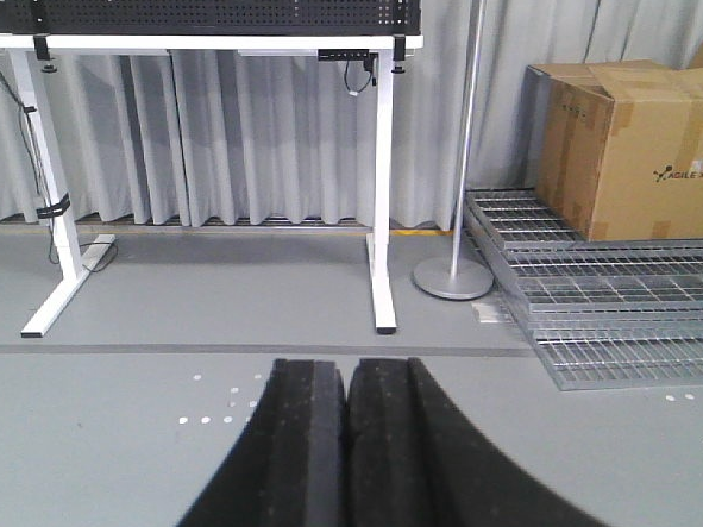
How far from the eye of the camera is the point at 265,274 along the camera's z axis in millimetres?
2076

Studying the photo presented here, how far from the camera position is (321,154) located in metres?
2.282

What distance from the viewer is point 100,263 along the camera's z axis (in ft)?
6.981

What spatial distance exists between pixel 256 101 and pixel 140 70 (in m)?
0.416

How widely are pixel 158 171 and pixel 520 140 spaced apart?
1.455m

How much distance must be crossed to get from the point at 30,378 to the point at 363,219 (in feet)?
4.319

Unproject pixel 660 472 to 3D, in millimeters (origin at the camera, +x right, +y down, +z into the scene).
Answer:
(662, 448, 1298)

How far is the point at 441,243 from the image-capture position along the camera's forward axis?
2309 mm

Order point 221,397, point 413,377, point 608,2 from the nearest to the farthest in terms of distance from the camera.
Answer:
point 413,377 < point 221,397 < point 608,2

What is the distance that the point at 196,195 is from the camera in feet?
7.604

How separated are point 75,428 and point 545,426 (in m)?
1.106

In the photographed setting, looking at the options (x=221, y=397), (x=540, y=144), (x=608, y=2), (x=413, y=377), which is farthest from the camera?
(x=540, y=144)

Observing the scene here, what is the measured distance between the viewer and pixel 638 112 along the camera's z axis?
1.682 metres

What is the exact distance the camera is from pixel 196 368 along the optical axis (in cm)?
161.0

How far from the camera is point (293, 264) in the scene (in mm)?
2141

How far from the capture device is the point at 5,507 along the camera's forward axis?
1214 mm

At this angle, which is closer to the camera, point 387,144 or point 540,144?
point 387,144

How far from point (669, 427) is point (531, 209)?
0.920 metres

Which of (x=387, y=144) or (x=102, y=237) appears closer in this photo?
(x=387, y=144)

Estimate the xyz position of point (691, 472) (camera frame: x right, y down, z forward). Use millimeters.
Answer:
(728, 449, 1299)

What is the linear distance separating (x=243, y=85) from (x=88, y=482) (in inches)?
55.43

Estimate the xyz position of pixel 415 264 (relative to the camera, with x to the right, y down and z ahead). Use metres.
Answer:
(0.233, 0.004, 2.153)

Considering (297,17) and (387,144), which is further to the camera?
(387,144)
